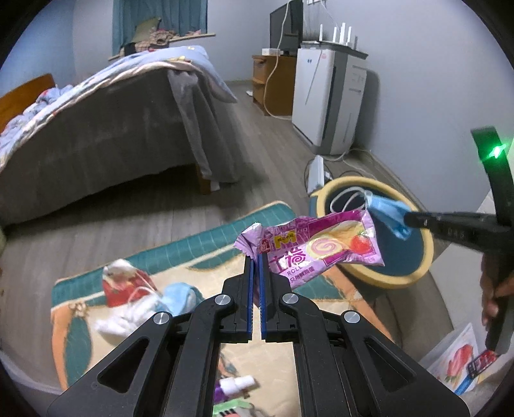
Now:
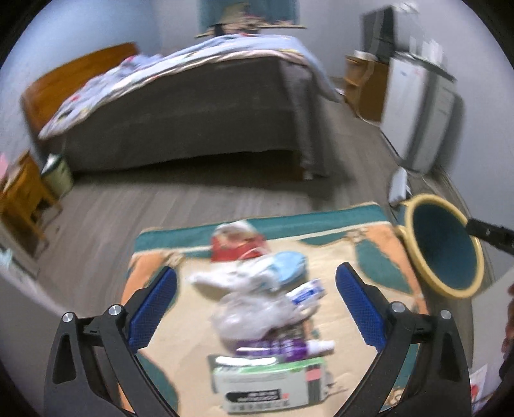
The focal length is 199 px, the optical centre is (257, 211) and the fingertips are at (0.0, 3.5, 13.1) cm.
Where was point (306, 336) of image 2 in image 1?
[221, 374]
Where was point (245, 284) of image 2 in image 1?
[134, 329]
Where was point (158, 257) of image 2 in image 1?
[67, 309]
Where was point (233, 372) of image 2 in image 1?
out of view
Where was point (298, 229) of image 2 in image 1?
[186, 254]
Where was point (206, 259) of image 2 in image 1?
[104, 306]
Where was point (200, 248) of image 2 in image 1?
[97, 294]
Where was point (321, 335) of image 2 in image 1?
[238, 370]
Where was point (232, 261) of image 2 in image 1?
[124, 305]
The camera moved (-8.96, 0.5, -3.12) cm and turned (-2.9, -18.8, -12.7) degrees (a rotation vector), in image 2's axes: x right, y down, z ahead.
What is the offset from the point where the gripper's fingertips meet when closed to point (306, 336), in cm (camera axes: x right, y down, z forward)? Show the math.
Same point in image 1: (221, 374)
Lens distortion: too large to triangulate
Estimated depth ≈ 22.6 cm
Right of the camera ≈ 6.7 cm
Down from the camera ≈ 17.1 cm
From the fingertips = (right, down, depth) − fingertips = (6.7, 17.1, 22.6) − (0.0, 3.5, 13.1) = (6.7, 13.6, 9.5) cm
Between the fingers? no
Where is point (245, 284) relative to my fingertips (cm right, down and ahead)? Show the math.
Same point in image 1: (134, 329)
Lens distortion: too large to triangulate
Estimated depth ≈ 24.1 cm
Right of the camera ≈ -1.5 cm
Down from the camera ≈ 9.2 cm
From the fingertips = (right, down, depth) − fingertips = (-1.5, 9.2, 24.1) − (0.0, 3.5, 13.1) = (-1.5, 5.7, 11.0) cm
Between the fingers? no
